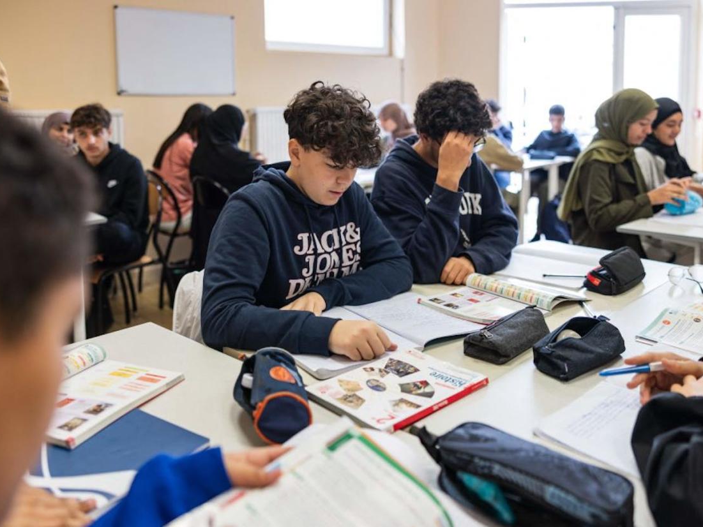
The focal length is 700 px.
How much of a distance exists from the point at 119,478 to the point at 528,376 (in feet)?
2.47

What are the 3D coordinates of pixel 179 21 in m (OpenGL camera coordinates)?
(-1.23, 1.73, -5.00)

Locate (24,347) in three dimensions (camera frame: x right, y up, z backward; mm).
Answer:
(-236, -61, -509)

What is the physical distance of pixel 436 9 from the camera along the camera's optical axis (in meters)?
7.24

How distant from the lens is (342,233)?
1.84 m

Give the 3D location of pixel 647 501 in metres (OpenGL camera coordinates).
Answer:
(0.38, -0.31, -0.89)

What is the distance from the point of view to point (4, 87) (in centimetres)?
195

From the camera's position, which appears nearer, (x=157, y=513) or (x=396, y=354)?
(x=157, y=513)

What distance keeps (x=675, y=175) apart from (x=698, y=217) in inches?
26.2

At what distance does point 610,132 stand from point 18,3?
353 cm

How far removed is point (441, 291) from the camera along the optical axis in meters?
1.96

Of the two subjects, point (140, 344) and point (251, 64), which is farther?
point (251, 64)

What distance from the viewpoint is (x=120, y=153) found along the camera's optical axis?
3.68 m

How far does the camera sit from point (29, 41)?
171 inches

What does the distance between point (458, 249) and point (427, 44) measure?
17.8 feet

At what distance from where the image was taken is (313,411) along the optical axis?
118 centimetres

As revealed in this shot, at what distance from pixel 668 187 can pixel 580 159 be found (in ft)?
1.31

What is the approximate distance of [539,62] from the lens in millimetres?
7731

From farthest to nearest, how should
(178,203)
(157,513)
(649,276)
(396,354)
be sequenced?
(178,203), (649,276), (396,354), (157,513)

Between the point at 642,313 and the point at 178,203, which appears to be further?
the point at 178,203

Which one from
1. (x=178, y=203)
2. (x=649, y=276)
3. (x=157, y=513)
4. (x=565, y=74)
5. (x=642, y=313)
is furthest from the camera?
(x=565, y=74)

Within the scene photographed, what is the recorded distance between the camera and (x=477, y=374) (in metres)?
1.29

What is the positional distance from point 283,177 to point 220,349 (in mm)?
469
